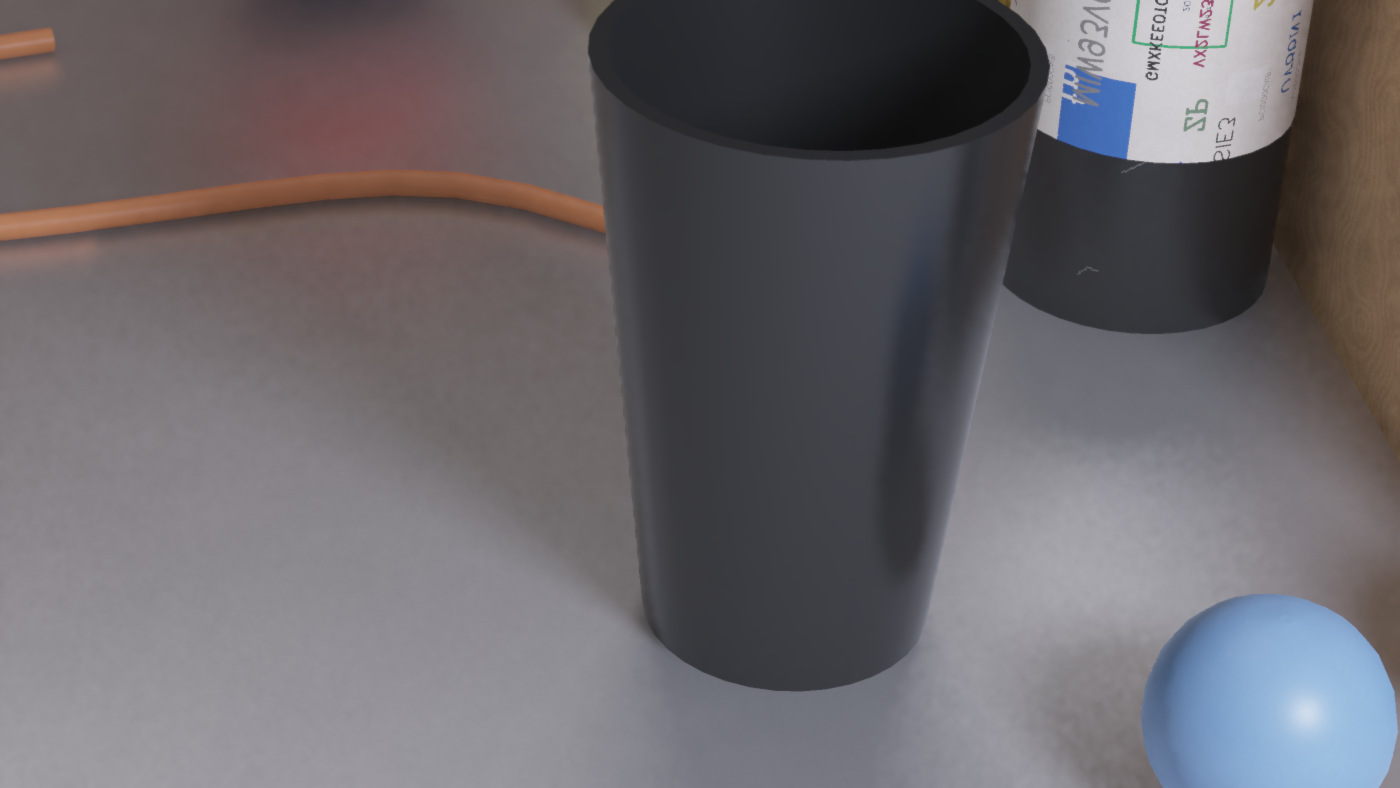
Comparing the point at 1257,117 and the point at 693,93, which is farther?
the point at 1257,117

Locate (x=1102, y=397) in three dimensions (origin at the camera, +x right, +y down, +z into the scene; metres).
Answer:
(0.080, 0.001, 0.566)

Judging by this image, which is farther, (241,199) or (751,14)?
(241,199)

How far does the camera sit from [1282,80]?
1.857 ft

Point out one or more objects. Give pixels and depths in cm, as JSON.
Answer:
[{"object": "cup", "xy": [804, 307], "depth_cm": 43.4}]

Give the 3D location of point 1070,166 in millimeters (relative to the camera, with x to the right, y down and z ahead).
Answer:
(74, -46, 572)

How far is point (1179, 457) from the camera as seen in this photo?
54.9 centimetres

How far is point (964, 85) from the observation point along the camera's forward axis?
1.547 feet

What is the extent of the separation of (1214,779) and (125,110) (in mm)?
327

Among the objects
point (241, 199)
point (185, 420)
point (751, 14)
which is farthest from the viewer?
point (241, 199)

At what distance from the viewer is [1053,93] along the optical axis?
0.568 m

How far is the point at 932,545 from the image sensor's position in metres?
0.482

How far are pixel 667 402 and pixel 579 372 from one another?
112mm

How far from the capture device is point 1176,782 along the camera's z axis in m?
0.444

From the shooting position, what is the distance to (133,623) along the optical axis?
495 millimetres

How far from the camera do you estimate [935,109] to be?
1.569 feet

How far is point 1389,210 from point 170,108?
10.93 inches

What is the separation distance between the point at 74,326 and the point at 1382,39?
10.44 inches
